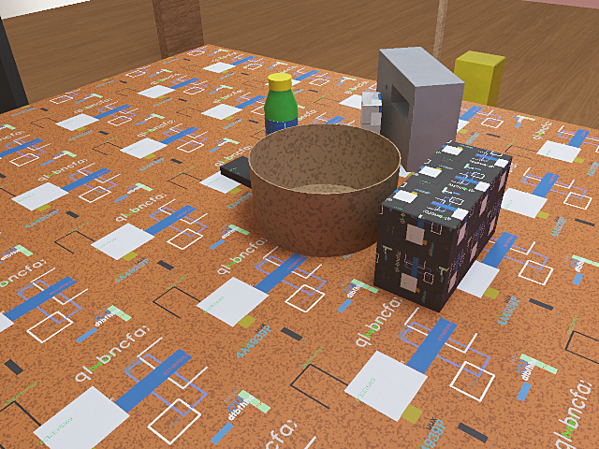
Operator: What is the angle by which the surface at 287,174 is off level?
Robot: 83 degrees
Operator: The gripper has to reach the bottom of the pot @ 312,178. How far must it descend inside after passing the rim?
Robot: 0.081 m
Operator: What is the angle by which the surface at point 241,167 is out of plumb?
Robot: 90 degrees
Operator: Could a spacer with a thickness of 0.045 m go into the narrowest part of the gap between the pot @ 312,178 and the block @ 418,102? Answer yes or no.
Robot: yes
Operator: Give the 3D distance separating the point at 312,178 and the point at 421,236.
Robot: 0.250 m
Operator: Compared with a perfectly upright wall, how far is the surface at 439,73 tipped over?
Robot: 90 degrees
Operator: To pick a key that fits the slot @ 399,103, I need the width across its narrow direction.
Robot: 0.027 m
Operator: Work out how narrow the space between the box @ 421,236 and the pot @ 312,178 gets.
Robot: 0.025 m
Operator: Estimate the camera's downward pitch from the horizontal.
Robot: 35 degrees
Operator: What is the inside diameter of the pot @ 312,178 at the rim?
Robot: 0.164 m
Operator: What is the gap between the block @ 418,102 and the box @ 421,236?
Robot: 0.104 m
